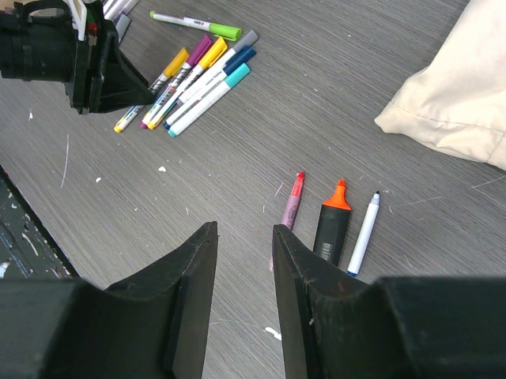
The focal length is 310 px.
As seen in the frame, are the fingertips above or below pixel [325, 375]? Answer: above
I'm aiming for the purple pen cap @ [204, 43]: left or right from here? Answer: left
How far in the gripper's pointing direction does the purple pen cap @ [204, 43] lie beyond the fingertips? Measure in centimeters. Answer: 29.5 cm
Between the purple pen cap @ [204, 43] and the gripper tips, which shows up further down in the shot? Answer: the gripper tips
